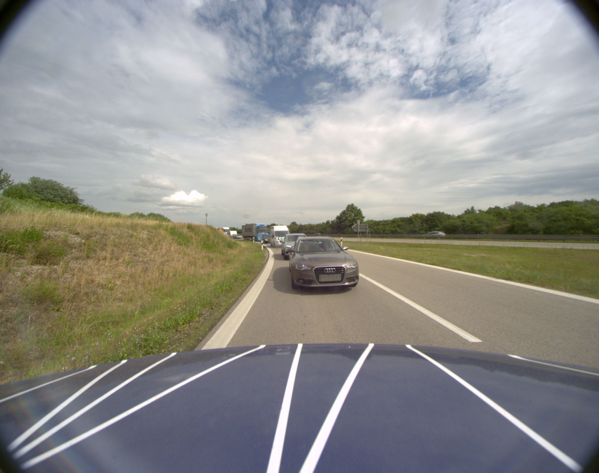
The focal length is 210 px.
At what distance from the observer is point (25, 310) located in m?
4.32

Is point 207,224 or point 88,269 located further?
point 207,224

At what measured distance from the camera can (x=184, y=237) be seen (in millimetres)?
15201

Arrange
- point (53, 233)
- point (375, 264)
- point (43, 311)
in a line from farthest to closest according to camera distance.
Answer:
1. point (375, 264)
2. point (53, 233)
3. point (43, 311)

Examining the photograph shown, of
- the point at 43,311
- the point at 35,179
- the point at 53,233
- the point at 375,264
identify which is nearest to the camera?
the point at 43,311

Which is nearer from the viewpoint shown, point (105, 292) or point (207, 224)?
point (105, 292)

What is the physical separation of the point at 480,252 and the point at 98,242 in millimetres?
25674

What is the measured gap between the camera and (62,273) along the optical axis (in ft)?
18.8

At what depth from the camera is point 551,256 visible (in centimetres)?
1544

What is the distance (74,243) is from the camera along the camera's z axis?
7.34 meters

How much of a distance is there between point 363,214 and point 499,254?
62245 mm

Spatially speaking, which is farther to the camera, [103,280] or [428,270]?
[428,270]

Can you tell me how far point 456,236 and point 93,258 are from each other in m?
41.2

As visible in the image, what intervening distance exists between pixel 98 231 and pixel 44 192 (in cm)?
6194

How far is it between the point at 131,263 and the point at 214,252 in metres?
7.83

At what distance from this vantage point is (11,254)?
5184mm

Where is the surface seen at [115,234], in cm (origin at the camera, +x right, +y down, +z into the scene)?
(-845, -21, 962)

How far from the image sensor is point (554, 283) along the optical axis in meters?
6.47

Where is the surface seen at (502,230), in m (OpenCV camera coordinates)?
(44.48, -1.92, 46.31)

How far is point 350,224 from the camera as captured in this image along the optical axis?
78917 millimetres

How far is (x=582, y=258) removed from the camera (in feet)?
47.9

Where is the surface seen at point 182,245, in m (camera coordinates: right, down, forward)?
(-7.43, 0.43, 13.22)

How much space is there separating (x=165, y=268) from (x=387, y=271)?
32.4 ft
